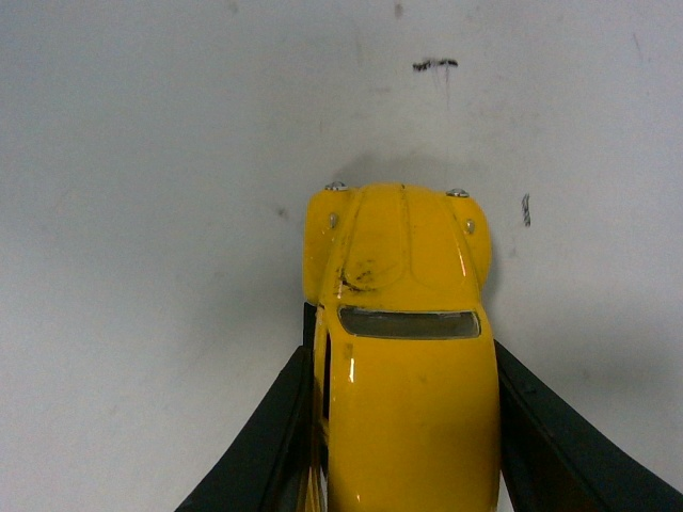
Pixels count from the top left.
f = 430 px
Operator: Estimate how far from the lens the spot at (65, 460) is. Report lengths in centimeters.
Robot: Roughly 10.5 cm.
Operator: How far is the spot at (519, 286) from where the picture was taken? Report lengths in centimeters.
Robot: Roughly 12.4 cm.
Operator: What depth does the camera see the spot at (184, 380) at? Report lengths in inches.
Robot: Roughly 4.3 in.
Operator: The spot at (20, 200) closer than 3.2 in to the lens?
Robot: No.
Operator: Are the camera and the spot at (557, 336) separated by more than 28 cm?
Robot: No.
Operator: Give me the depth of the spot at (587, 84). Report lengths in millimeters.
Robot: Roughly 138 mm.
